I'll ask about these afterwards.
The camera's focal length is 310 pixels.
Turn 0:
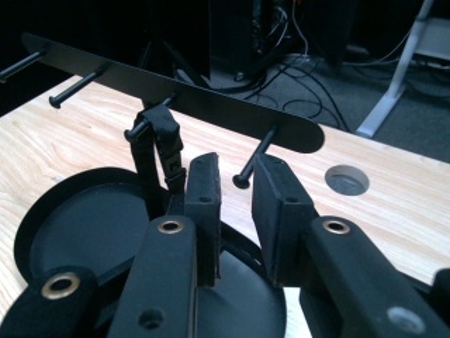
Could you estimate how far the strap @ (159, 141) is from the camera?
6.8 in
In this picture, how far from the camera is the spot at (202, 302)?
10.8 in
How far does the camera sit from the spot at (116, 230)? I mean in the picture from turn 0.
13.1 in
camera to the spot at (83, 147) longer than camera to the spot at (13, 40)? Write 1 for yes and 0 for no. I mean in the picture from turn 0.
0
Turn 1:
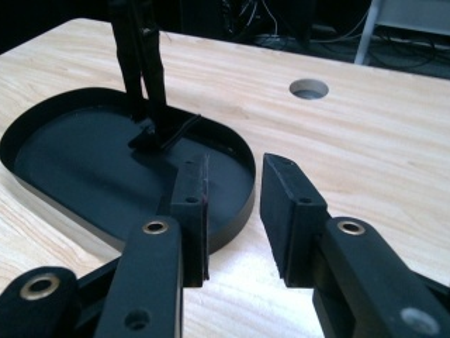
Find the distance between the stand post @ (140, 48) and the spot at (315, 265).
8.5 in
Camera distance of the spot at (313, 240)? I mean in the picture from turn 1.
3.1 in
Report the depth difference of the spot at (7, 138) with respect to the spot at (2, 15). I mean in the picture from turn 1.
-22.9 in
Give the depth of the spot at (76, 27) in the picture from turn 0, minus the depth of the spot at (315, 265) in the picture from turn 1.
38.6 in
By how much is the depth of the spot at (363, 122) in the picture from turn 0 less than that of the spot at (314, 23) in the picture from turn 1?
24.2 in
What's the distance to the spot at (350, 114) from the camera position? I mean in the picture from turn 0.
58.4 in
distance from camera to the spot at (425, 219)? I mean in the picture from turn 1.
10.3 in
